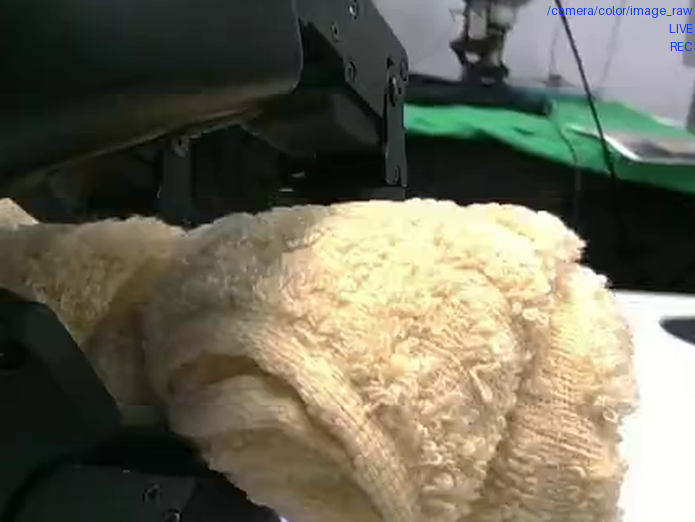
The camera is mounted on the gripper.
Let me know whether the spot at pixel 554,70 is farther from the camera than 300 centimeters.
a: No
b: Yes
a: No
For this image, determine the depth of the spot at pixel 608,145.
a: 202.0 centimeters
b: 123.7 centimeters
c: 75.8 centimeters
c: 75.8 centimeters
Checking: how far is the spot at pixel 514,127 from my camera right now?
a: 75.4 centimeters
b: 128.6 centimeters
a: 75.4 centimeters
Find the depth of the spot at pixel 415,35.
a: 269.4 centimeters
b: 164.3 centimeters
b: 164.3 centimeters
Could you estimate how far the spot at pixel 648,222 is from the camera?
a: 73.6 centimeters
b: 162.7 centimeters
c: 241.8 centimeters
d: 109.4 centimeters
a: 73.6 centimeters
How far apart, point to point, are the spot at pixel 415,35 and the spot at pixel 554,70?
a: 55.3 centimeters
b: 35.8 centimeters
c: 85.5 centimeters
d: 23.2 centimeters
b: 35.8 centimeters
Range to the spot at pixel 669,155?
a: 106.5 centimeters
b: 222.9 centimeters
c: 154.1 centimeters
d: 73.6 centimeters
d: 73.6 centimeters
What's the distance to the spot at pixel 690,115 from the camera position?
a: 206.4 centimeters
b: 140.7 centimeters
b: 140.7 centimeters
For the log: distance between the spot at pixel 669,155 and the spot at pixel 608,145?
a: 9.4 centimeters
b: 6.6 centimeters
b: 6.6 centimeters
